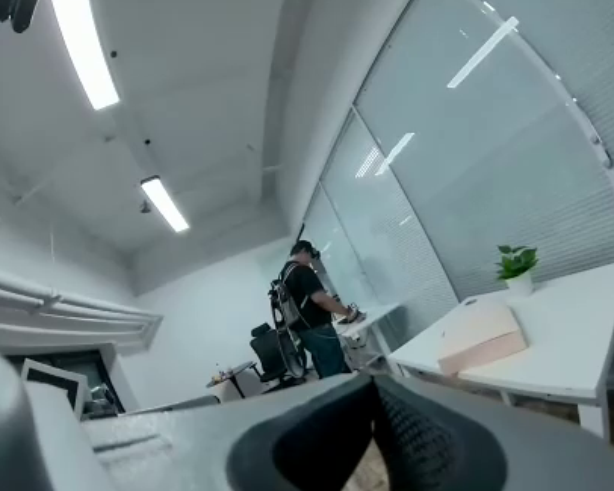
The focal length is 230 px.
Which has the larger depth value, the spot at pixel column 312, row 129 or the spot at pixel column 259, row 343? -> spot at pixel column 259, row 343
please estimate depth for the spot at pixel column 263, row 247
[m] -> 4.63
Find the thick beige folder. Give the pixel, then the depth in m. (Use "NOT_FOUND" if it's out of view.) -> column 481, row 337, 0.45 m
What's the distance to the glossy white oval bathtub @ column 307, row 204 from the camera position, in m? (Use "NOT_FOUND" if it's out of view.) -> NOT_FOUND
